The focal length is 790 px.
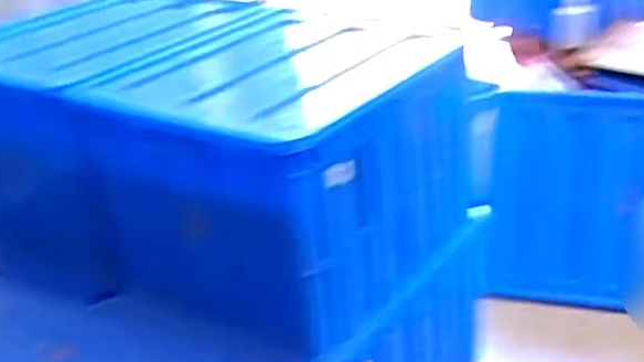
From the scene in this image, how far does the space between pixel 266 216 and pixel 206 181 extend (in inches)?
4.31

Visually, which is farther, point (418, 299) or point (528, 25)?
point (528, 25)

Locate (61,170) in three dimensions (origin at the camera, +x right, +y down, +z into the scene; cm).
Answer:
(-44.6, -1.8, 139.4)

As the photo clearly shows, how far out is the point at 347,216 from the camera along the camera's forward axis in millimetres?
1227

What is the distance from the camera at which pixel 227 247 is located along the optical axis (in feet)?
4.305

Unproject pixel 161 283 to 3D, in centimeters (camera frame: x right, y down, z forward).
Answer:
(-26.9, 17.2, 135.3)

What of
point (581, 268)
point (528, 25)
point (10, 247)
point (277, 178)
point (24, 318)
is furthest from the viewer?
point (528, 25)

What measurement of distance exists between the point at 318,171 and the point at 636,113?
119.1 centimetres

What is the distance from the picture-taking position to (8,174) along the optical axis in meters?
1.492

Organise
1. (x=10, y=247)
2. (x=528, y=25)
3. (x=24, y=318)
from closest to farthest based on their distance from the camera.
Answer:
(x=24, y=318) → (x=10, y=247) → (x=528, y=25)

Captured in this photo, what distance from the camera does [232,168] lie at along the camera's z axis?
124.2cm

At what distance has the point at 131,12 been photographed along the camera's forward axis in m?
1.627

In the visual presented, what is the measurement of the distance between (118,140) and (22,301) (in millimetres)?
351

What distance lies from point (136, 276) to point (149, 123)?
0.308m

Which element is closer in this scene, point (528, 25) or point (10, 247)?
point (10, 247)

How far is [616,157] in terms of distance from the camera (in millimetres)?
1988

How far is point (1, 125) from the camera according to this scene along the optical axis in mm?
1429

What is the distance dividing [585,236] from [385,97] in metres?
1.083

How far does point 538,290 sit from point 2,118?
129.3 centimetres

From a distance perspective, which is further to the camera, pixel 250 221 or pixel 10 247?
pixel 10 247

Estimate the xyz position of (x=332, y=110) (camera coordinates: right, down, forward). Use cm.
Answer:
(1.8, -11.5, 130.0)

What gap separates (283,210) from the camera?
49.70 inches

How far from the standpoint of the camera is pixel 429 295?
148.9cm
